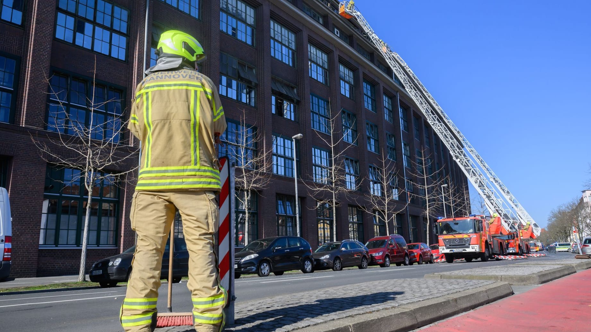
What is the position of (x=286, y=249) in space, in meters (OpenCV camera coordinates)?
(-0.40, 3.51, 19.34)

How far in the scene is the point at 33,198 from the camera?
17.9 meters

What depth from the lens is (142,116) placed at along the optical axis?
11.5 ft

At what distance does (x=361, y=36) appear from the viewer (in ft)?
154

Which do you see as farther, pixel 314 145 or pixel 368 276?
pixel 314 145

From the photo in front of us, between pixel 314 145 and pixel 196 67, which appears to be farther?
pixel 314 145

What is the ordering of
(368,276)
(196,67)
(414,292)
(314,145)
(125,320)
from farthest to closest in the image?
(314,145) > (368,276) > (414,292) > (196,67) > (125,320)

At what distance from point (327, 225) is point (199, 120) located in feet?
108

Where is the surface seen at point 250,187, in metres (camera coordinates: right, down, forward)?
(-2.47, 1.18, 25.21)

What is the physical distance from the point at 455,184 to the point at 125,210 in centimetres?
6129

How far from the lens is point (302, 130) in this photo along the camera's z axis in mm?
34138

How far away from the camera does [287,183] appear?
103 ft

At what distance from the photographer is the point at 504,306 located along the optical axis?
648 cm

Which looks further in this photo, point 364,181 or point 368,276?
point 364,181

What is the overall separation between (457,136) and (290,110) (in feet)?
91.4

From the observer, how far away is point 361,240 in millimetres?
39983

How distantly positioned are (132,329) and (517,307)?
542cm

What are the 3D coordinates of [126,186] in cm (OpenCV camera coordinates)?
(-782, 93, 2119)

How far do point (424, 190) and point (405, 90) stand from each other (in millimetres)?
12608

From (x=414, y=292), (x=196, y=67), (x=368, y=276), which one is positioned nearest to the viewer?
(x=196, y=67)

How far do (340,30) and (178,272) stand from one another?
3591cm

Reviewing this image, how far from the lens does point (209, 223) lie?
331 centimetres

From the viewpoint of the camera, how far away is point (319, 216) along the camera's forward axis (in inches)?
1371
